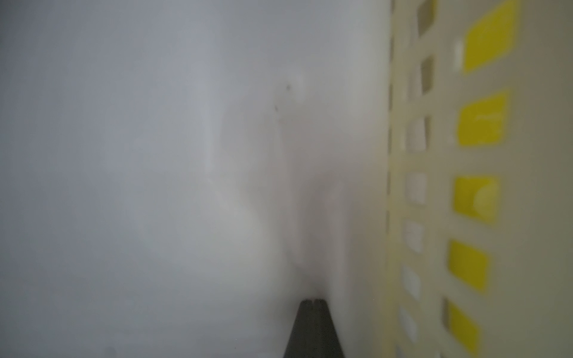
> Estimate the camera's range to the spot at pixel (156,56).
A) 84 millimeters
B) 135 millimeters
A
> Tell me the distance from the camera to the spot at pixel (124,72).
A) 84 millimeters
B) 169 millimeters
A
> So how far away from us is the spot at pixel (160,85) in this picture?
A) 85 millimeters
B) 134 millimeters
A
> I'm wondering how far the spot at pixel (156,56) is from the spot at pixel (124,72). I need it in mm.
15 millimeters.
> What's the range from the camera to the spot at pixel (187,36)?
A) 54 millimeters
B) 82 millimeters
B
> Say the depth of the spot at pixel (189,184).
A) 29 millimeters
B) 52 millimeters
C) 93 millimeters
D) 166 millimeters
C
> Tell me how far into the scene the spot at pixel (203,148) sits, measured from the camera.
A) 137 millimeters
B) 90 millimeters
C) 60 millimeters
B
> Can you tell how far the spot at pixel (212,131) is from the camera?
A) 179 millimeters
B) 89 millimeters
B
